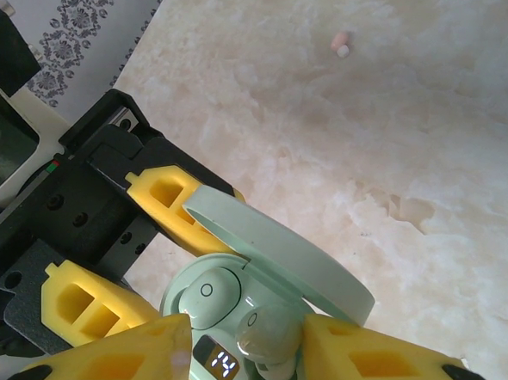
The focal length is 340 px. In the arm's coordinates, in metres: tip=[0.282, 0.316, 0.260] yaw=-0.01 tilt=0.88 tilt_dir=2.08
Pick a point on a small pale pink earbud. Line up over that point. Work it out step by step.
Small pale pink earbud: pixel (340, 41)
Going straight down, the gripper lands at: (247, 330)
Error right in the image ≈ -0.015 m, after correcting for the viewing angle (in raw pixels, the point is right of the landing spot)
Error up in the image ≈ 0.277 m
Image right, in the arm's axes = (cos(yaw), sin(yaw)) = (cos(-0.01), sin(-0.01)) = (1.000, -0.010)
Image up, in the arm's axes = (-sin(yaw), cos(yaw)) = (0.010, 1.000)
Move = error right × image right + error up × image up = -0.015 × (1.000, -0.010) + 0.277 × (0.010, 1.000) = (-0.012, 0.277) m
Target = tip + move = (0.282, 0.316) + (-0.012, 0.277) = (0.270, 0.593) m
Distance to move = √((-0.012)² + 0.277²) = 0.277 m
Lined up before moving (within 0.02 m)? 0.277 ≥ 0.02, so no
